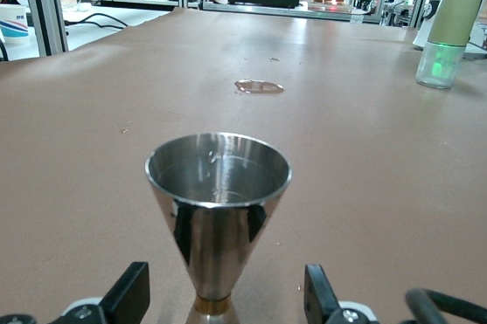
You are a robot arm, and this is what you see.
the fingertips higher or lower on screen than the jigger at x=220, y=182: Lower.
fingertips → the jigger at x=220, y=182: 2.5 inches.
